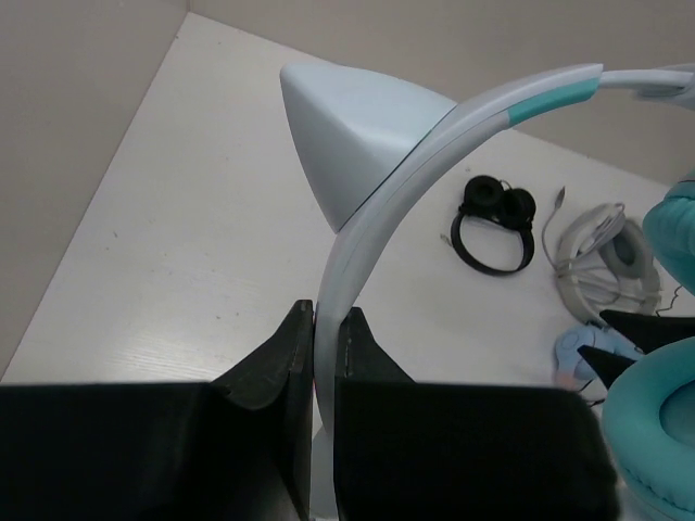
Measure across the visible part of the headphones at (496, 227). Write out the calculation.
True span ~ 16.1 cm
Edges: (480, 272), (511, 187)
Apparent span = sqrt((511 - 480)**2 + (272 - 187)**2) = 90 px
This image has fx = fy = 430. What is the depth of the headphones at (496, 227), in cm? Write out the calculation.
Depth = focal length * true span / apparent span = 430 * 16.1 / 90 = 76.9 cm
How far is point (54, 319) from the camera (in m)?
0.52
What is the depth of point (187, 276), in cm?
58.8
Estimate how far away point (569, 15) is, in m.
0.64
